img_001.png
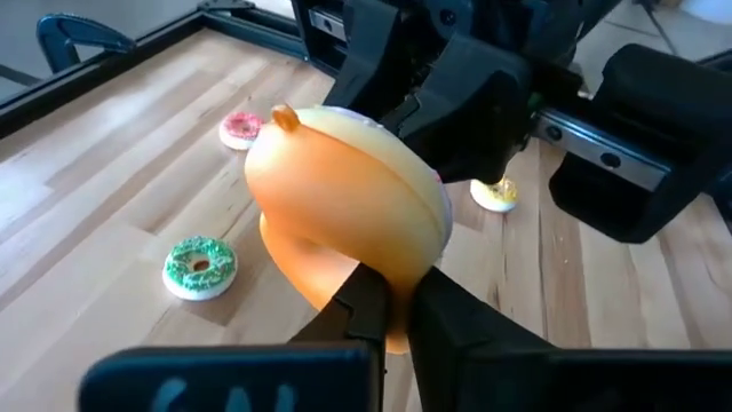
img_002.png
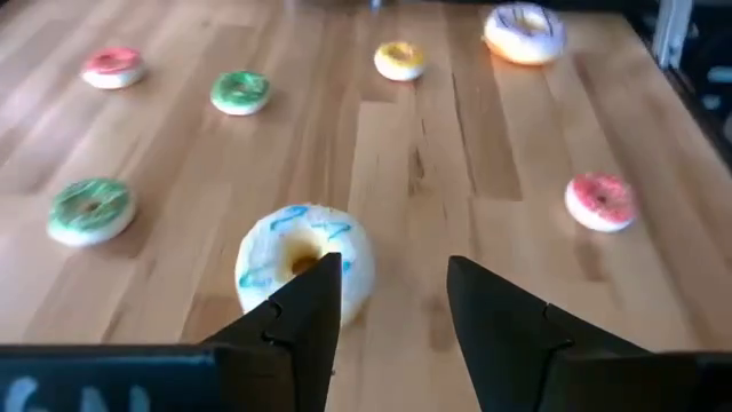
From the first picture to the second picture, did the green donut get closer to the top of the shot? yes
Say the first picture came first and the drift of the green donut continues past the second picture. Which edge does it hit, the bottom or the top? the top
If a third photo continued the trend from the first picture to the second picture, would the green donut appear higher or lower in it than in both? higher
